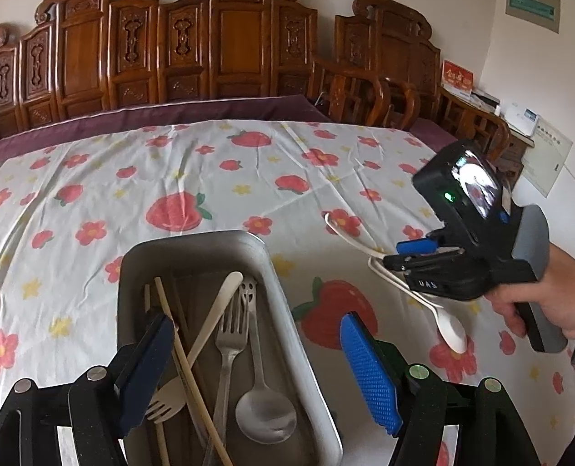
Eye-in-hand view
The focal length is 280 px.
Q: Between point (465, 131) and the grey metal tray at (304, 420), which is nearer the lens?
Options: the grey metal tray at (304, 420) | point (465, 131)
A: the grey metal tray at (304, 420)
Q: In this picture, how far from the camera is point (152, 336)?
Options: 9 centimetres | 18 centimetres | 5 centimetres | 2 centimetres
A: 9 centimetres
Q: I want to know how far point (431, 111) is from the camera.
Options: 137 centimetres | 530 centimetres | 270 centimetres
A: 137 centimetres
Q: Between point (490, 248) and point (449, 270), what's closest to the camera?
Options: point (490, 248) | point (449, 270)
A: point (490, 248)
